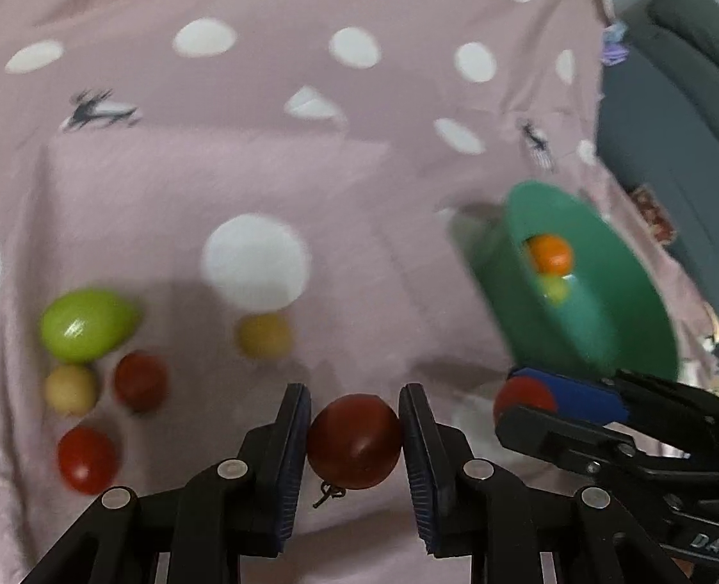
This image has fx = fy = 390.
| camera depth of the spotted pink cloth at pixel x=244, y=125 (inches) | 10.5 |
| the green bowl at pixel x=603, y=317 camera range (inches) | 13.4 |
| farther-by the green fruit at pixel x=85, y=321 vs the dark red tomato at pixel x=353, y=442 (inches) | 1.7 |
